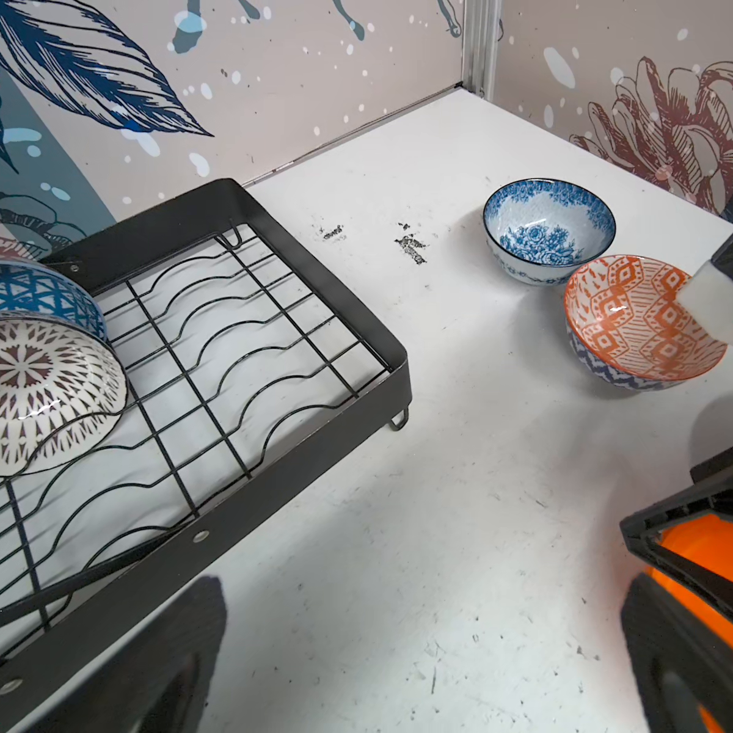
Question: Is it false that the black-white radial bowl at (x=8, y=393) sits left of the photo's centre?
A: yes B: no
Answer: B

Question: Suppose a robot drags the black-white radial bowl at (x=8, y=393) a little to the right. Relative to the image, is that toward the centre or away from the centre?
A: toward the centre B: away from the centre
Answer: A

